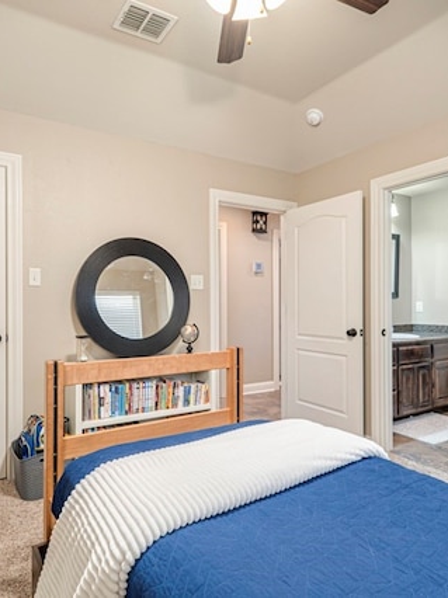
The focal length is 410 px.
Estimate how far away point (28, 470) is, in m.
2.42
